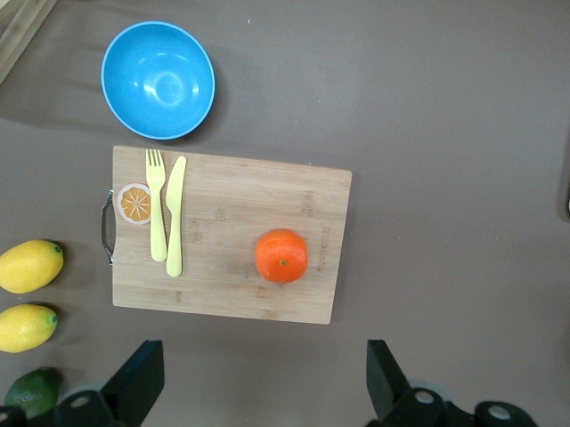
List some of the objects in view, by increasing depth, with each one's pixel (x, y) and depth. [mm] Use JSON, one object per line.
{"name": "orange fruit", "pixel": [281, 256], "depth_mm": 446}
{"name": "blue bowl", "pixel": [158, 80], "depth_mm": 448}
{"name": "yellow lemon", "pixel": [28, 266], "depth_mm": 455}
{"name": "yellow fork", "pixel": [155, 169], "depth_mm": 469}
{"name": "yellow lemon", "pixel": [22, 327], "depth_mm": 471}
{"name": "orange fruit", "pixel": [134, 199], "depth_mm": 476}
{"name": "yellow knife", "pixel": [174, 194], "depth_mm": 478}
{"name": "wooden cutting board", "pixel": [228, 203], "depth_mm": 487}
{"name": "green avocado", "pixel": [36, 391], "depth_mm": 498}

